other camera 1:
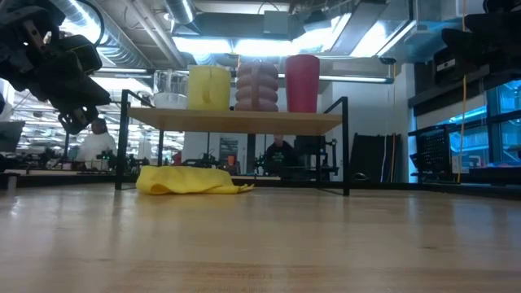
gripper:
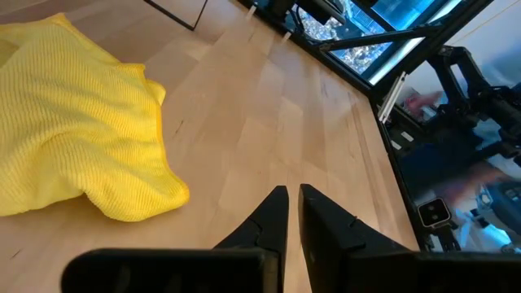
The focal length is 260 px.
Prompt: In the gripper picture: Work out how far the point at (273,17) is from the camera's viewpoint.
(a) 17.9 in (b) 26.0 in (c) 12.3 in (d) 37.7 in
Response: b

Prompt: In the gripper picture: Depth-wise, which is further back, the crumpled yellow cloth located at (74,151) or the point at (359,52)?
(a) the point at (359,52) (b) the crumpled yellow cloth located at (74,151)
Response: a

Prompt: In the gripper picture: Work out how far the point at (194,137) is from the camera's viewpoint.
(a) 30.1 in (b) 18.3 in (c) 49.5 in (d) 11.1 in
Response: d

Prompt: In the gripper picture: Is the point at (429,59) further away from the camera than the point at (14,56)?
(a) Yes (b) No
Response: a

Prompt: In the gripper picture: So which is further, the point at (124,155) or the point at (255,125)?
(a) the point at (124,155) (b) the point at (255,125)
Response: b

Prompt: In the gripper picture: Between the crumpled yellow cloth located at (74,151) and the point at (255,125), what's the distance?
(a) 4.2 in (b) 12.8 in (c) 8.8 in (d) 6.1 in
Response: c

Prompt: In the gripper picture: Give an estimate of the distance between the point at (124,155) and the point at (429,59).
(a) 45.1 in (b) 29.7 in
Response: b

